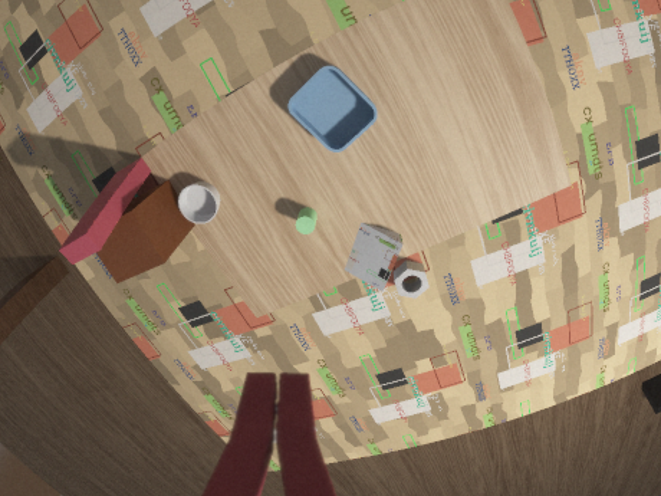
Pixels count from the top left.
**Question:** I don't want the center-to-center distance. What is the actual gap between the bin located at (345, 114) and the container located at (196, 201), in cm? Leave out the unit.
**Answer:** 12.6

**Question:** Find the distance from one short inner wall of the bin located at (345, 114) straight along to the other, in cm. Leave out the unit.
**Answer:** 6.9

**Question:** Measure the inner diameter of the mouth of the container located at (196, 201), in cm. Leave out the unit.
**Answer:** 4.5

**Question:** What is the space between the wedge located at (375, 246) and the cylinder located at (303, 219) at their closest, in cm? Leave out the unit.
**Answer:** 5.0

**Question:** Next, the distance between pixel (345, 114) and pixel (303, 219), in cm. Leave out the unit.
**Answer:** 12.1

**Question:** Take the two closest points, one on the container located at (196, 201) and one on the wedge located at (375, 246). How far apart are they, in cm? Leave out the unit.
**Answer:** 16.3

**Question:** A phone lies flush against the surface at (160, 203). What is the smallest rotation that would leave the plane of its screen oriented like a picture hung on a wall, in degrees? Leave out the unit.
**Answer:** 0

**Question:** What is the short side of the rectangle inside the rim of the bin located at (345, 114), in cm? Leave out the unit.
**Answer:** 5.9

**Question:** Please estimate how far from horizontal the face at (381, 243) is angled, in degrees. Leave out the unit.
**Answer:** 27

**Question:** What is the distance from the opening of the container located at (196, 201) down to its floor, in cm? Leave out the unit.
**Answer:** 1.6

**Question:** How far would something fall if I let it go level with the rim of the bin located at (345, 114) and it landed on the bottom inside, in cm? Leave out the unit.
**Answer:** 1.9

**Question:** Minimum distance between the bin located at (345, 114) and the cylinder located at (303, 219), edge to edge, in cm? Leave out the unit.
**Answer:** 7.6

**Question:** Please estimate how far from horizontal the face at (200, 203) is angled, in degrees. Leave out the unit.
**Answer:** 1

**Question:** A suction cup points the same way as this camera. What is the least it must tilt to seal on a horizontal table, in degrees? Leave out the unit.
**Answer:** 29

